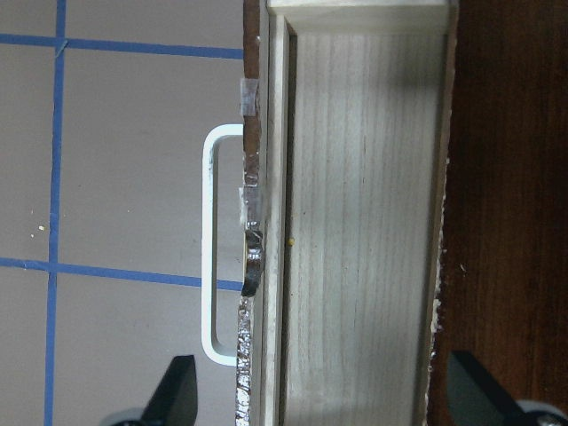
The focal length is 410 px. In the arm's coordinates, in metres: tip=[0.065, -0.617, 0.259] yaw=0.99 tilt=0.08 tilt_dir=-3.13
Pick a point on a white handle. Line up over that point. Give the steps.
White handle: at (222, 354)
Going straight down, the gripper lands at: (313, 281)
Offset right in the picture ≈ -0.065 m
Offset up in the picture ≈ -0.046 m
Picture right, in the arm's axes = (cos(yaw), sin(yaw)) = (cos(0.99), sin(0.99)) = (0.549, 0.836)
Picture up, in the arm's axes = (-sin(yaw), cos(yaw)) = (-0.836, 0.549)
Move = offset right * picture right + offset up * picture up = -0.065 * (0.549, 0.836) + (-0.046) * (-0.836, 0.549) = (0.003, -0.080) m
New position = tip + move = (0.065, -0.617) + (0.003, -0.080) = (0.068, -0.697) m
Length of the move = sqrt(0.003^2 + (-0.080)^2) = 0.080 m
Already lined up (within 0.02 m)? 0.080 >= 0.02, so no
